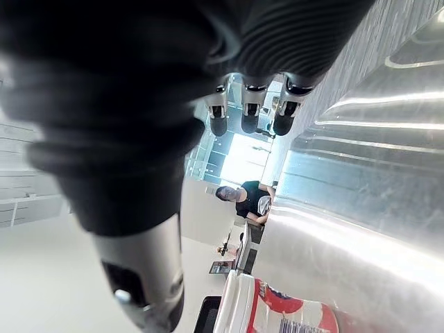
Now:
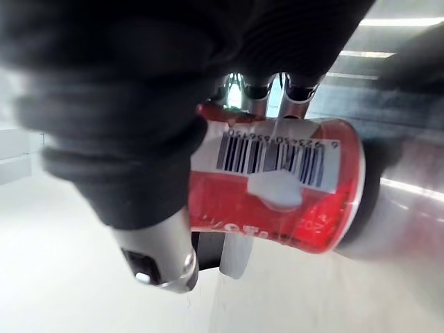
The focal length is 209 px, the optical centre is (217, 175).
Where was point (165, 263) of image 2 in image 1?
on the gripper
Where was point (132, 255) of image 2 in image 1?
on the gripper
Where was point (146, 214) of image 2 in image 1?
on the gripper
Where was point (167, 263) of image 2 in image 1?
on the gripper
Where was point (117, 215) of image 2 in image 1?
on the gripper
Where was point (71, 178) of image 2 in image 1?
on the gripper
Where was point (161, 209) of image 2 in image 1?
on the gripper
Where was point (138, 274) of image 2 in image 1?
on the gripper
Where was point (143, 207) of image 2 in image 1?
on the gripper
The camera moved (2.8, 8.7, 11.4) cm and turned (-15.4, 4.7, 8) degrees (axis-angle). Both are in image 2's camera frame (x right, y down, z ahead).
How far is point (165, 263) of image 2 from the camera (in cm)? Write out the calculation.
Same point in image 1: it moves with the camera, so can't triangulate
Depth ≈ 8.5 cm
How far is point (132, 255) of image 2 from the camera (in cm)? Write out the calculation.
Same point in image 1: it moves with the camera, so can't triangulate
Depth ≈ 8.3 cm
